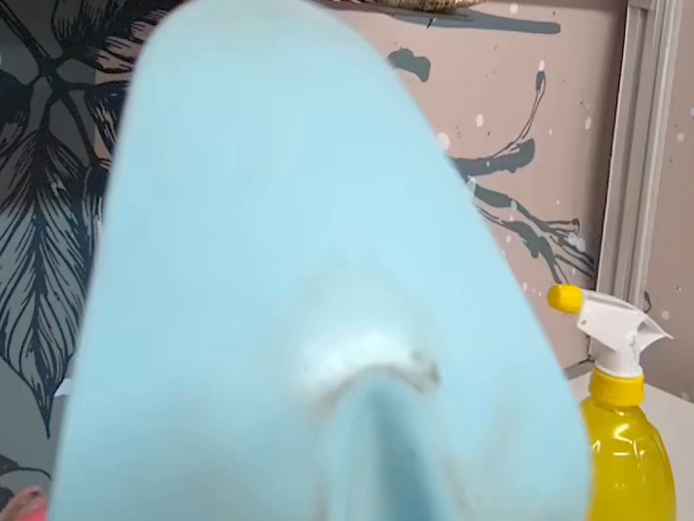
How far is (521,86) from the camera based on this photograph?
674mm

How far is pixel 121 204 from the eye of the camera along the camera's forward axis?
8.4 centimetres

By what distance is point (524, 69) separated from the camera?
2.198ft

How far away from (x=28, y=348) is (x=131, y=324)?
16.04 inches

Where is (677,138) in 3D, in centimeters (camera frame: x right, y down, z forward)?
(36.3, -12.6, 71.4)

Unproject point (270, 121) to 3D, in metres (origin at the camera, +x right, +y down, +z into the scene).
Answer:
(-0.011, -0.019, 0.093)

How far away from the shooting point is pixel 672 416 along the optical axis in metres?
0.64

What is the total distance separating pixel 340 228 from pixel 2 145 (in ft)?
1.26

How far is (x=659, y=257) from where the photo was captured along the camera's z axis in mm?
755

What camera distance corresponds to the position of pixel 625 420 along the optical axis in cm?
39.8

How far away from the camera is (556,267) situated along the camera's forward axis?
2.543 feet

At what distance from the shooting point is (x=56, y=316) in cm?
44.1

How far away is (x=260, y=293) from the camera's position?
0.248ft

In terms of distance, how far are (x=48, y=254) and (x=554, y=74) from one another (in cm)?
52.7

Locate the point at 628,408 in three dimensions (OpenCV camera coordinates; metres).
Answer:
(0.170, 0.083, 0.397)
